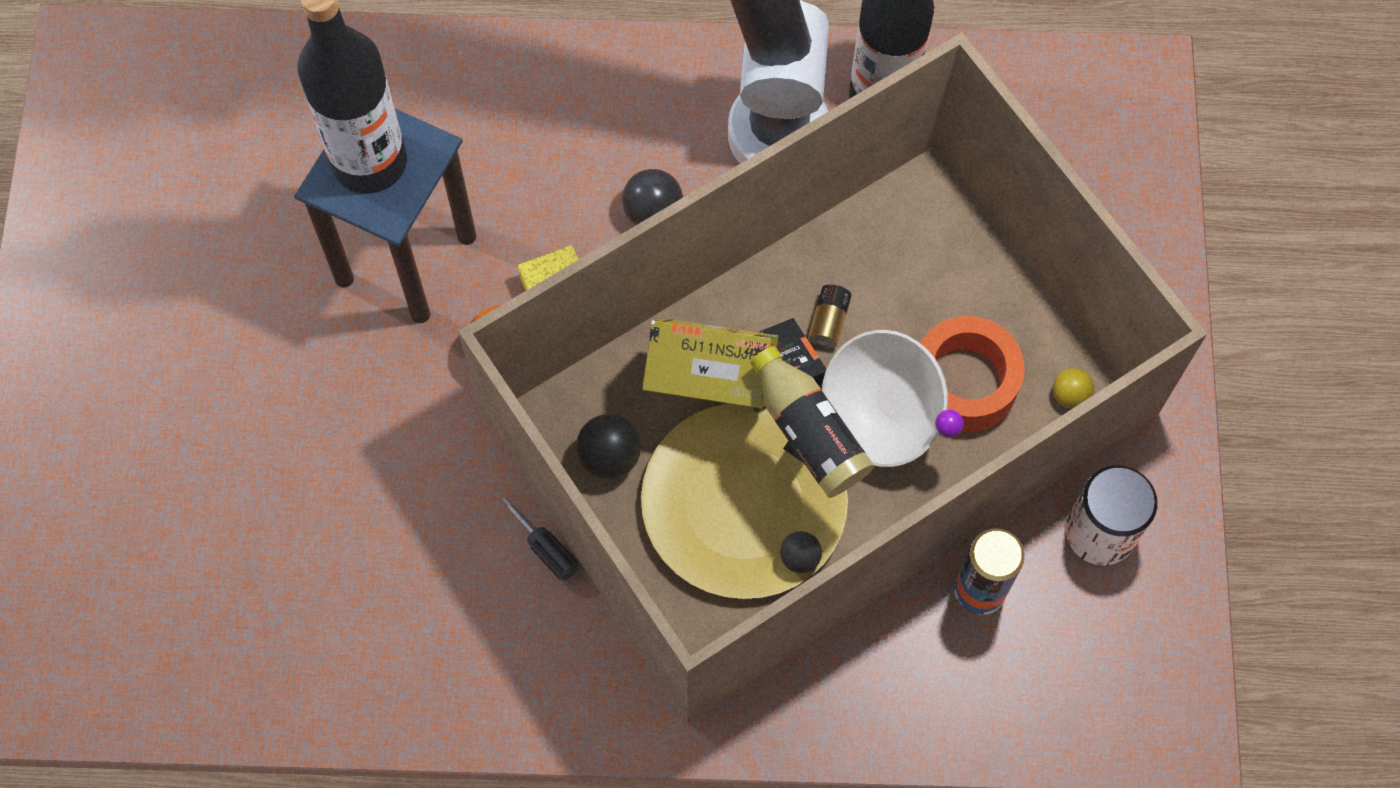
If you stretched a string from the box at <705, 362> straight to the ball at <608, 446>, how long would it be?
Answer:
0.4 feet
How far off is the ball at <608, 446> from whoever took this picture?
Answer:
6.9 feet
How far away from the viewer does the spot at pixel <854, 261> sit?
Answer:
7.4 feet
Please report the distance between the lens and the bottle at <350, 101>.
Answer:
6.1 feet
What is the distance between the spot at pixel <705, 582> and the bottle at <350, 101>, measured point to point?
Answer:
2.0 feet
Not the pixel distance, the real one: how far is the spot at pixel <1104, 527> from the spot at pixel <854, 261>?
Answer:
1.4 feet
